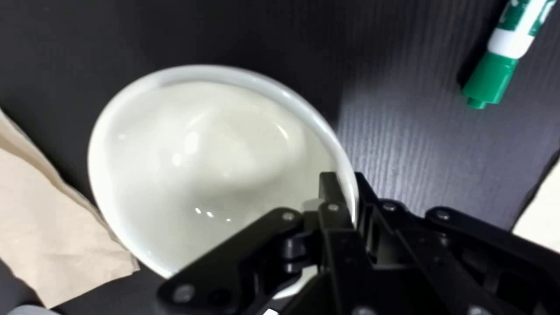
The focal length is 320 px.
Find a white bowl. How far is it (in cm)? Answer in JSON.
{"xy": [215, 145], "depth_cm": 19.2}
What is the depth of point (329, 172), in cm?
16.2
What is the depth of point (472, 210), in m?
0.22
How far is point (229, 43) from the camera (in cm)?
17.6
